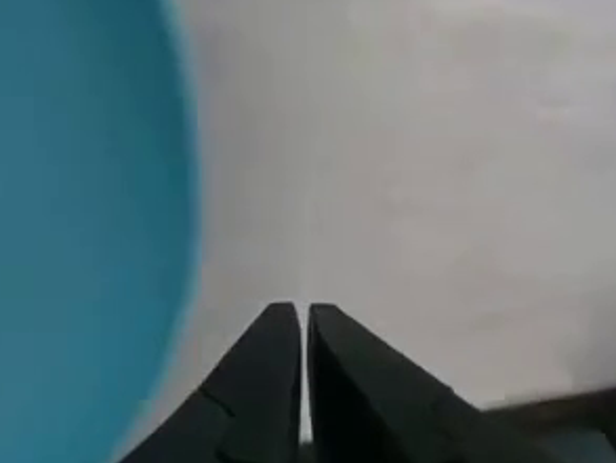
<question>Give me the range from the camera to the surface at 373,360. Reply in plain English.</question>
<answer>The z-distance from the camera to the surface at 373,360 is 8.4 cm.</answer>
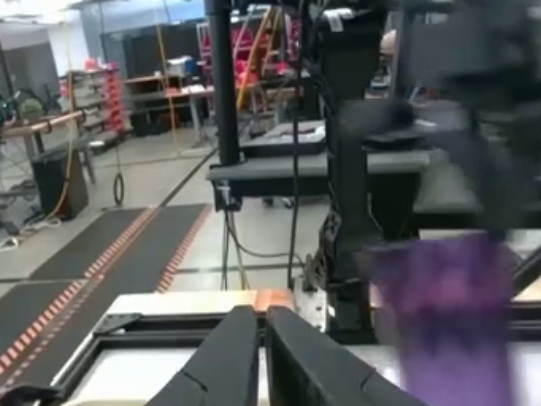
<question>Give me the range from the camera to the surface at 391,194. Reply in plain English.</question>
<answer>The z-distance from the camera to the surface at 391,194 is 102.3 cm.</answer>
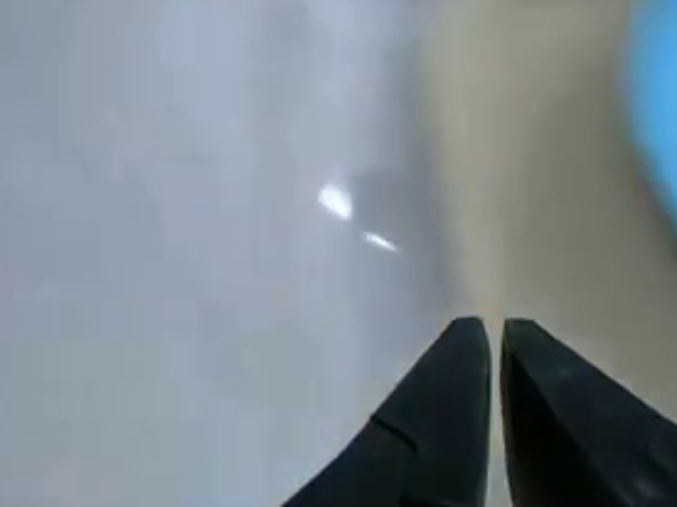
<question>Give me the range from the camera to the surface at 614,210. Reply in plain English.</question>
<answer>The z-distance from the camera to the surface at 614,210 is 25.4 cm.</answer>
